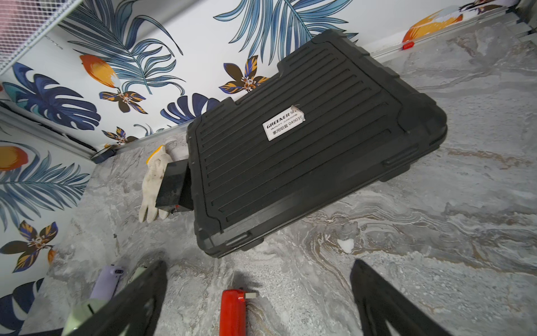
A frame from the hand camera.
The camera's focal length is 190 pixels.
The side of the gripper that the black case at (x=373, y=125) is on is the right.
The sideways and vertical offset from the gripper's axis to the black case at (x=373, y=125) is 145 mm to the right and 22 mm up.
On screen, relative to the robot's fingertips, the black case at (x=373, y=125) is higher.
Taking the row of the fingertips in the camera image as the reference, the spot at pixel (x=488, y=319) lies below it.
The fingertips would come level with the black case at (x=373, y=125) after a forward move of 177 mm.
